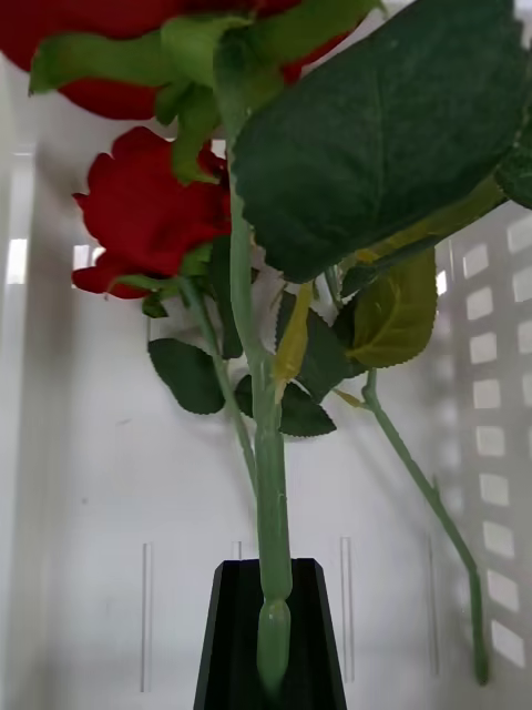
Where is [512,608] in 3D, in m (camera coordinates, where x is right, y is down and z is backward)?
(0.127, 0.127, -0.216)

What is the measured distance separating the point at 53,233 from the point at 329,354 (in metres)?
0.168

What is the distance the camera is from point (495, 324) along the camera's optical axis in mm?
225

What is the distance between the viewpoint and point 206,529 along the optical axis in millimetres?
235

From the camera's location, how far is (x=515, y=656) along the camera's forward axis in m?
0.215

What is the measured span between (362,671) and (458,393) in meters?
0.160

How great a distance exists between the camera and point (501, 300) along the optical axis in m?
0.222

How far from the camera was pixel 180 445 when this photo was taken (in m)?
0.241

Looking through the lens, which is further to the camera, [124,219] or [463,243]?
[463,243]

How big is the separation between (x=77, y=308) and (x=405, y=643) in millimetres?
258

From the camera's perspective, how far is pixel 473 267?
9.63 inches

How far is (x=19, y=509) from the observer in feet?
0.686

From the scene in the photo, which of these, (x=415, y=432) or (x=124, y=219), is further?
(x=415, y=432)

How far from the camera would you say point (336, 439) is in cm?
24.7

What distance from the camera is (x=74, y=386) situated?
0.797 feet

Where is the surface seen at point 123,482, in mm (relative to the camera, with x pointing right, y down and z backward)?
(-75, 69, -237)

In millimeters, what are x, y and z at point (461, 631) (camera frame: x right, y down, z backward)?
(109, 149, -234)

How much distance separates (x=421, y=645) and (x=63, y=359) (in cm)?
25.0

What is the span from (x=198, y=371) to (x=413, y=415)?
0.127 metres

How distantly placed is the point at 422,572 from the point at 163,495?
5.84 inches

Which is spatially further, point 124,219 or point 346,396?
point 346,396
